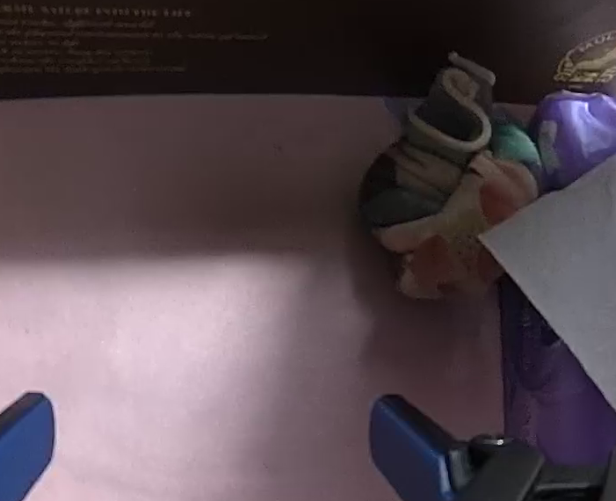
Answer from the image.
Of the point at 337,140 and the point at 311,32, the one nearer the lens is the point at 311,32.
The straight-line distance between the point at 210,251 and the point at 321,140 is 6.5 centimeters.
The point at 210,251 is at a depth of 22.9 centimeters.
Taking depth into account, the point at 518,383 and the point at 579,160 are 7.8 centimeters apart.
Taking depth into account, the point at 341,400 and the point at 311,32 are 12.5 centimeters apart.
Of the point at 321,140 and the point at 341,400, the shallower in depth is the point at 341,400.
